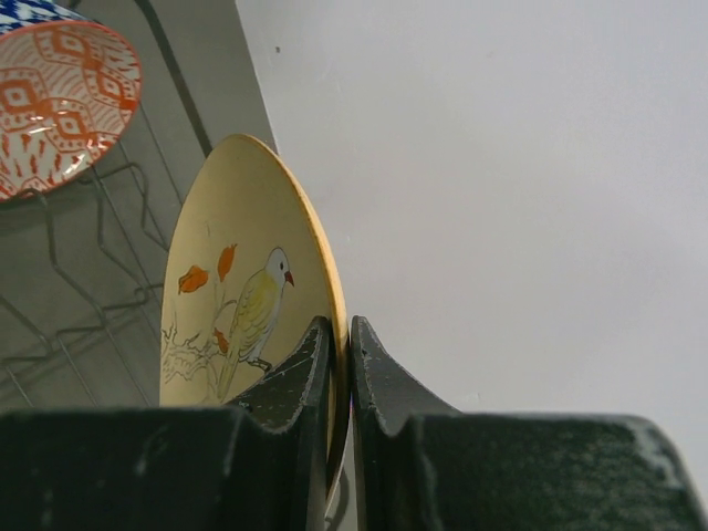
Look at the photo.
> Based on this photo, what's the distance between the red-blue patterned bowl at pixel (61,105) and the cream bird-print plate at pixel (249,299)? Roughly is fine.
20 cm
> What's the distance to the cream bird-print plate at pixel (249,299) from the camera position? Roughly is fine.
19 cm
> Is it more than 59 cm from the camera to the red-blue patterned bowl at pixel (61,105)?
no
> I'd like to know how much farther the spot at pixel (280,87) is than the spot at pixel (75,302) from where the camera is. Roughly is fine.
20 cm
